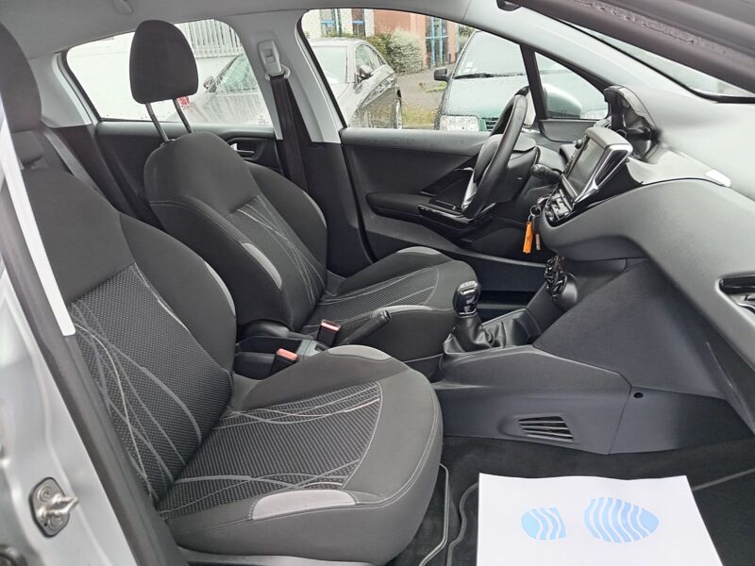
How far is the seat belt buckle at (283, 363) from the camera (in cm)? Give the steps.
Endpoints: (270, 370), (298, 355)
Physical size: about 7.2 cm
Apparent size = sqrt((298 - 270)^2 + (370 - 355)^2) = 32 px
Focal length: about 550 px
Depth = focal length * physical size / apparent size = 550 * 7.2 / 32 = 123.8 cm
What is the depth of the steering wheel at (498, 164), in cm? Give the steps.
Endpoints: (526, 95), (464, 217)
Physical size: about 35.1 cm
Apparent size = sqrt((526 - 464)^2 + (217 - 95)^2) = 137 px
Depth = focal length * physical size / apparent size = 550 * 35.1 / 137 = 140.9 cm
